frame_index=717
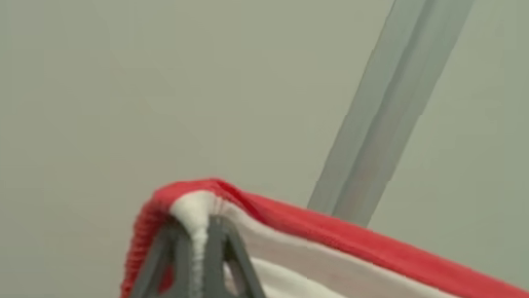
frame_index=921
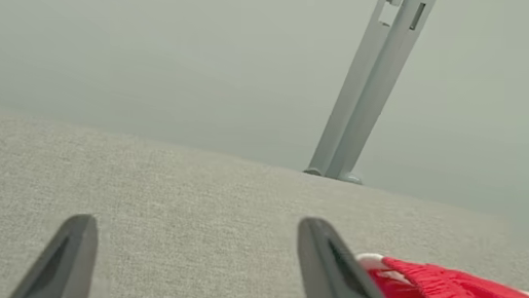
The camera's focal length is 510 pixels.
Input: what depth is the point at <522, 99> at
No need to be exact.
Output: About 81 cm.
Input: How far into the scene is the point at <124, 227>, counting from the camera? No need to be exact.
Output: About 29 cm.
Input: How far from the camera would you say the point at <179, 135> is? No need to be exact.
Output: About 74 cm.
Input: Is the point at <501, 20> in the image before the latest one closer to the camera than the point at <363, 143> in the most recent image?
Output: Yes.
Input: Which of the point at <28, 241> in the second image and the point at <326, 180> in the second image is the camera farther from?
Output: The point at <326, 180> in the second image.
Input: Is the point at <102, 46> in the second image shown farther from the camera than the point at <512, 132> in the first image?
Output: Yes.
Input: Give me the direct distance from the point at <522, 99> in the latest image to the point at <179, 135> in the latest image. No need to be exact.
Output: About 50 cm.
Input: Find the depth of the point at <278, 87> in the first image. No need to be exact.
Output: About 41 cm.
